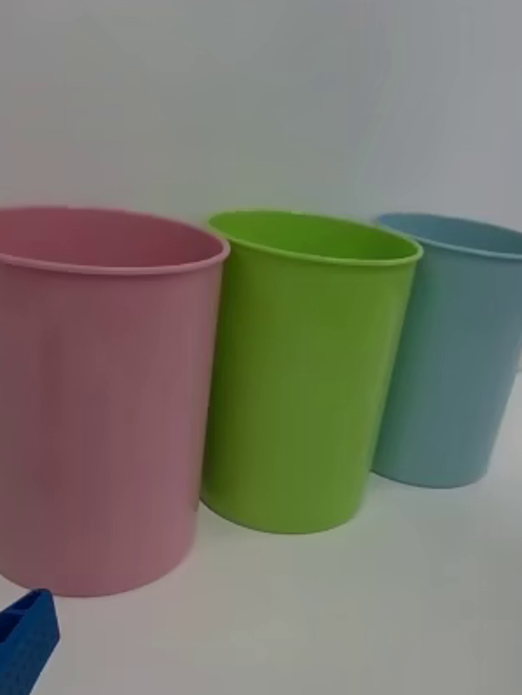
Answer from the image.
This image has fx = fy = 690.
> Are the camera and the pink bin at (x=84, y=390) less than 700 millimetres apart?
yes
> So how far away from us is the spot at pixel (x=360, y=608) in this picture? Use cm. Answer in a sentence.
The camera sees the spot at pixel (x=360, y=608) at a depth of 45 centimetres.
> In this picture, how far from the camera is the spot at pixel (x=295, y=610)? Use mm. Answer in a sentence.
From the lens, the spot at pixel (x=295, y=610) is about 443 millimetres away.
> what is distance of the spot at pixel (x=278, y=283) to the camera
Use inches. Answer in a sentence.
The spot at pixel (x=278, y=283) lies at roughly 18 inches from the camera.
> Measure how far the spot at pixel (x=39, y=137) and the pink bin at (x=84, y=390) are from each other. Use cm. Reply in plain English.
Straight-line distance, the spot at pixel (x=39, y=137) to the pink bin at (x=84, y=390): 21 centimetres.
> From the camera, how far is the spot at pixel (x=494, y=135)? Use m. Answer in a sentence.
The spot at pixel (x=494, y=135) is at a depth of 0.71 metres.
